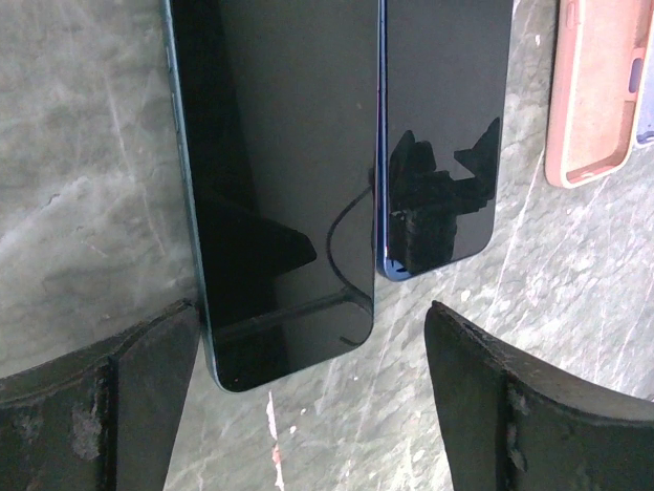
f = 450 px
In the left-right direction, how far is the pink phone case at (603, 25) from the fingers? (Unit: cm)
For the fingers to line up with the pink phone case at (603, 25), the hand should shift 15.4 centimeters right.
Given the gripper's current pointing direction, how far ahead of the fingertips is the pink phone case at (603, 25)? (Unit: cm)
The pink phone case at (603, 25) lies ahead of the gripper tips, along the gripper axis, by 17.1 centimeters.
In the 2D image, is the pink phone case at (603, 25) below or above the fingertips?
In the 2D image, the pink phone case at (603, 25) is above the fingertips.
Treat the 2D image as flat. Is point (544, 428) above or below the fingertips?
Point (544, 428) appears below the fingertips in the 2D image.
